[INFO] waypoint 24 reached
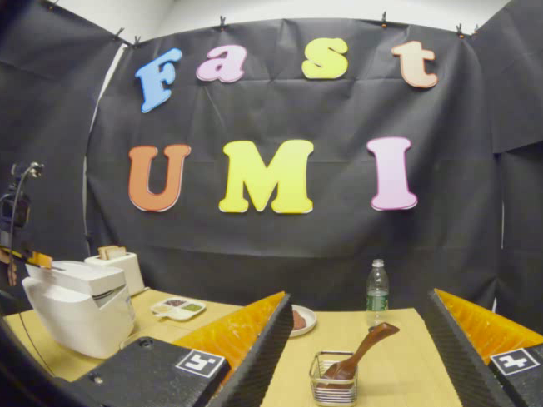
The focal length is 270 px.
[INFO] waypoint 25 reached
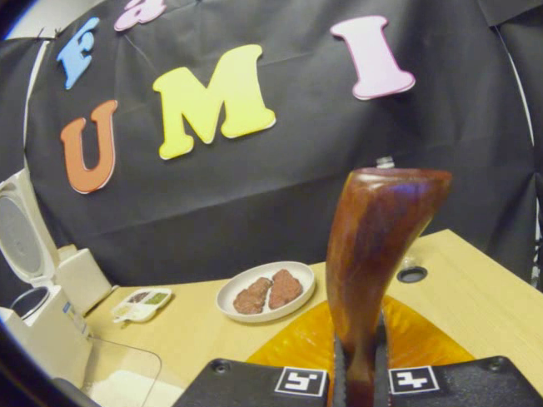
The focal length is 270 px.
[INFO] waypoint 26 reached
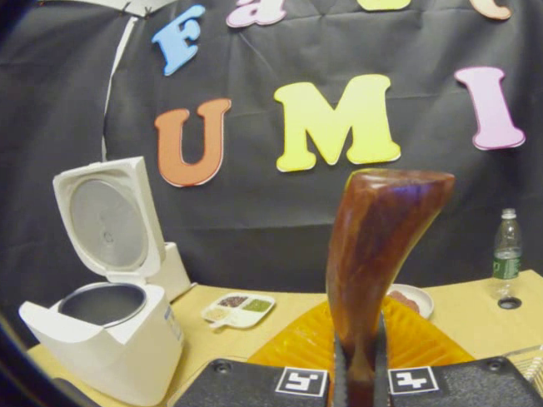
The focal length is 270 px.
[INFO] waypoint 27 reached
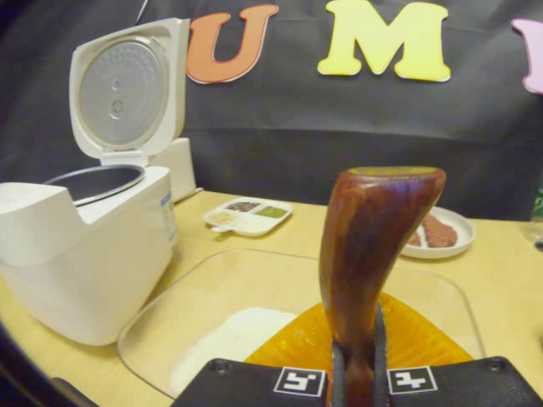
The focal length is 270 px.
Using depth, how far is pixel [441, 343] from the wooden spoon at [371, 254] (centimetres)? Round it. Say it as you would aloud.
six centimetres
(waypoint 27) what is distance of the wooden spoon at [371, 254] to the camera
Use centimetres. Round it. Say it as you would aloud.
seven centimetres
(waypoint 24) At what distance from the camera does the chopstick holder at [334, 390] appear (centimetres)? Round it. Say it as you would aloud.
thirty-four centimetres
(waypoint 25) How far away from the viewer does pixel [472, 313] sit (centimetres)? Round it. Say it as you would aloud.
twenty-five centimetres
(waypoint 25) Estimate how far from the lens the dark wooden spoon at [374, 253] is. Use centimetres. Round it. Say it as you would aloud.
seven centimetres
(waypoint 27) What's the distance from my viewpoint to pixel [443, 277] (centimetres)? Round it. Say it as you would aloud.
thirty-three centimetres
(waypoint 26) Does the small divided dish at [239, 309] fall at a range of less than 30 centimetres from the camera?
no
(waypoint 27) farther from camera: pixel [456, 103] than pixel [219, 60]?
no
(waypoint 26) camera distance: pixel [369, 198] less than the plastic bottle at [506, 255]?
yes
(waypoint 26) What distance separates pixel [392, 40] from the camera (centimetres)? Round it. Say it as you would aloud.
sixty-three centimetres
